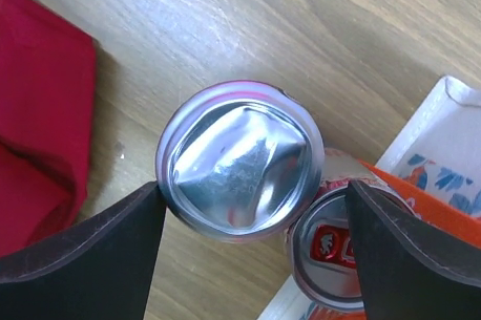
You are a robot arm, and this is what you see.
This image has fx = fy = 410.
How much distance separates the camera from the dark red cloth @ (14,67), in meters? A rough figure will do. 0.25m or so.
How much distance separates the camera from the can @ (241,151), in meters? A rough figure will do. 0.13m or so.
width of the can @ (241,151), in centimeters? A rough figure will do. Somewhere near 5cm.
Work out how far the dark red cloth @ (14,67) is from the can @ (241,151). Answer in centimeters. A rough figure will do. Looks like 19cm.
